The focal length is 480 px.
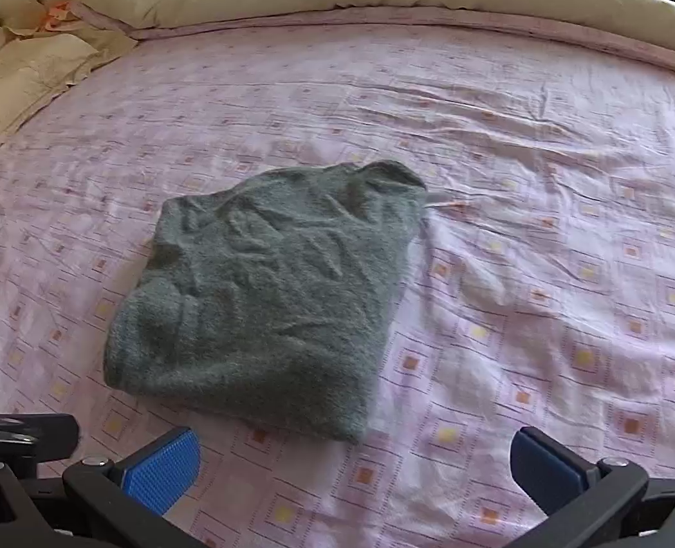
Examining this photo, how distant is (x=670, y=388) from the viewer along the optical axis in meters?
0.263

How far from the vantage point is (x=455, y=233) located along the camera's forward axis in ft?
1.285

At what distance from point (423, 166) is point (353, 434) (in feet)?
0.918

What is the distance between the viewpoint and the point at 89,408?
34.3 centimetres

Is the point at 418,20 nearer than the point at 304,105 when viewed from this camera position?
No

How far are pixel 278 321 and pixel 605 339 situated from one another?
9.24 inches

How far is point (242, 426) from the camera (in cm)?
30.6

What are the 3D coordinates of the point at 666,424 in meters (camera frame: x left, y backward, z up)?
(-0.213, -0.248, -0.093)

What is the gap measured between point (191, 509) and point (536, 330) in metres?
0.263

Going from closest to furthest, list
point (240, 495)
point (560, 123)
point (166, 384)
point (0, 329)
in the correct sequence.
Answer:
point (240, 495)
point (166, 384)
point (0, 329)
point (560, 123)

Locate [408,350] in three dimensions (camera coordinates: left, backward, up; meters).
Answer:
(-0.048, -0.323, -0.052)

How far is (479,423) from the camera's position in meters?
0.279

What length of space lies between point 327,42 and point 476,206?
466 mm

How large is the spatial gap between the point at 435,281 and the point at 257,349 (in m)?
0.141

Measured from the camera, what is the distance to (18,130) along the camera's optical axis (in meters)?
0.760

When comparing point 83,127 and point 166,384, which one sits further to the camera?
point 83,127

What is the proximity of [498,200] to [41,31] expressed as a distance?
1.210 metres

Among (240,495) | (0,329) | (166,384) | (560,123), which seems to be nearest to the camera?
(240,495)

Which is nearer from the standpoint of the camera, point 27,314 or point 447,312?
point 447,312

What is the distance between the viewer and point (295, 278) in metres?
0.370

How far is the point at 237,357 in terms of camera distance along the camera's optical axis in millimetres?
336

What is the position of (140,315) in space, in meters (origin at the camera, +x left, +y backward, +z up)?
(0.157, -0.360, -0.030)

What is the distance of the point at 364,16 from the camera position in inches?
30.14
